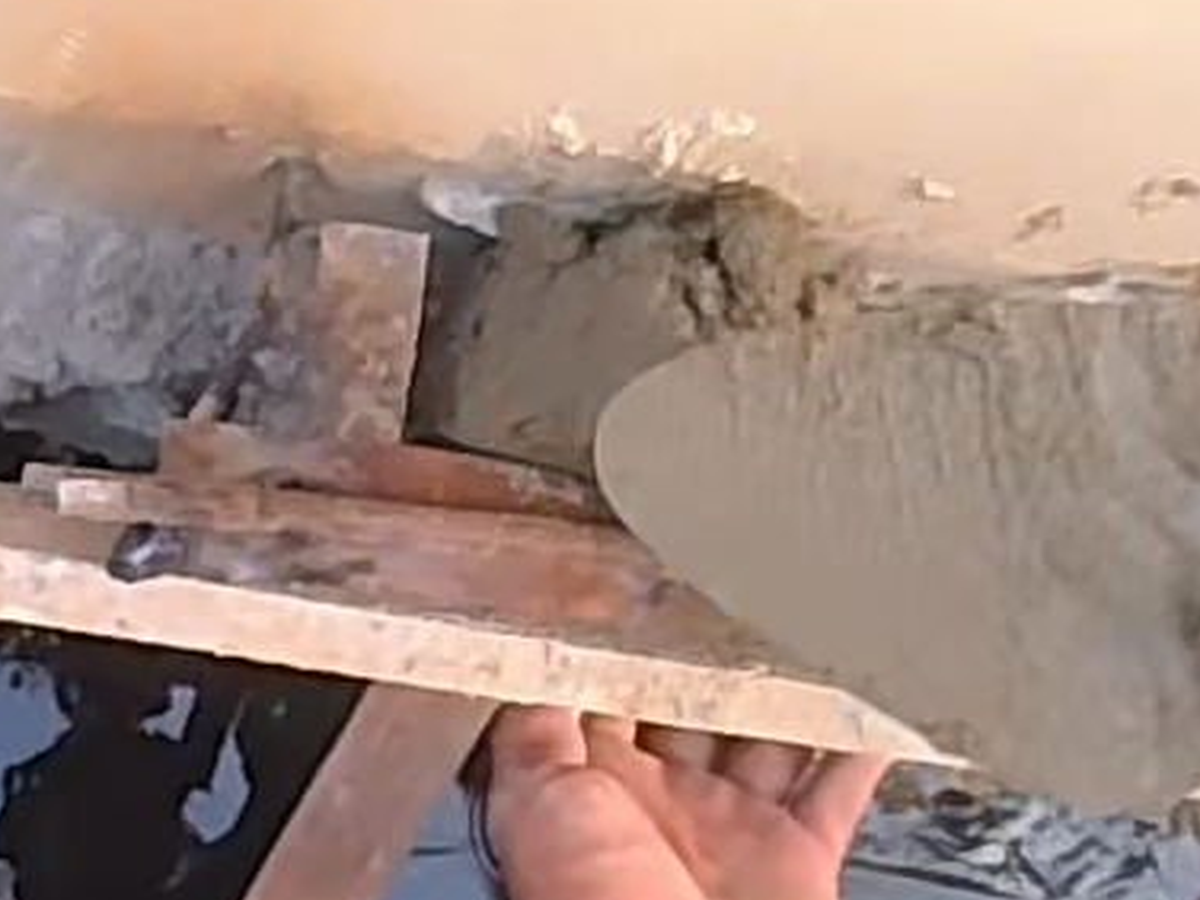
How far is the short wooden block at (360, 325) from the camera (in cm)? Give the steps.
Opposite edges: (375, 225), (353, 457)
Actual size ~ 5.2 cm
Size in the image = sqrt((375 - 353)**2 + (457 - 225)**2) = 233 px
Focal length ~ 1890 px
Depth = focal length * actual size / size in the image = 1890 * 5.2 / 233 = 42.2 cm
